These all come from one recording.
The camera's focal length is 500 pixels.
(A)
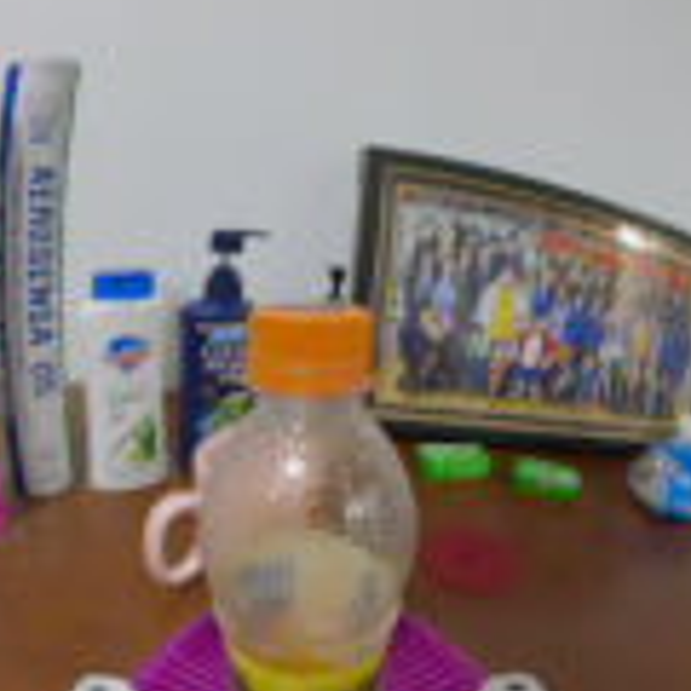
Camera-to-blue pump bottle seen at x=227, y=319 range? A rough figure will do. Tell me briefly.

Somewhere near 17 inches.

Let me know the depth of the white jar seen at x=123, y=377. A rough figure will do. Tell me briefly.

16 inches from the camera.

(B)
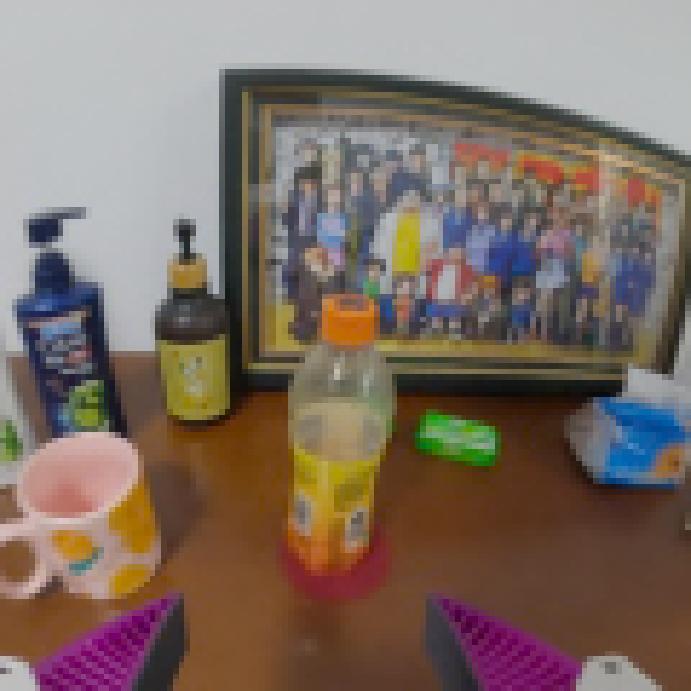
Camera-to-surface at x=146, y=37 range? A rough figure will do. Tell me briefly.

Somewhere near 18 inches.

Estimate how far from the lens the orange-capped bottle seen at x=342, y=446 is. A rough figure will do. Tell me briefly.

Around 11 inches.

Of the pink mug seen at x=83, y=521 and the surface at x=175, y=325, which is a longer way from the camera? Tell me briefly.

The surface at x=175, y=325, I'd say.

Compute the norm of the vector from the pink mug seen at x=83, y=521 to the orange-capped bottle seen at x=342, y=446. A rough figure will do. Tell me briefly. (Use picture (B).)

About 7 inches apart.

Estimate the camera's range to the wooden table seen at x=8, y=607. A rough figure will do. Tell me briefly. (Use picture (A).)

Roughly 10 inches from the viewpoint.

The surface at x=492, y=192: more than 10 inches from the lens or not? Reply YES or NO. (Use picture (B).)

YES.

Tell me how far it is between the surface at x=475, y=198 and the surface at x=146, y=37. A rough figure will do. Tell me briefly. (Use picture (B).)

Straight line: 16 inches.

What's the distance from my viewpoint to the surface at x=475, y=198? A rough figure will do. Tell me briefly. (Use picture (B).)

Maybe 21 inches.

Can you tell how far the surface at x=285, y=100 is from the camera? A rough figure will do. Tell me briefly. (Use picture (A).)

Depth: 24 inches.

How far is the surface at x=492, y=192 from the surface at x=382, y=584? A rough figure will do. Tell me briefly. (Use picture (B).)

Straight line: 16 inches.

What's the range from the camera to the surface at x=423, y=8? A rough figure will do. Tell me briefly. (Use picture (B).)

Roughly 19 inches.

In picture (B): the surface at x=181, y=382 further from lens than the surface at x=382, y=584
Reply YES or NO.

YES.

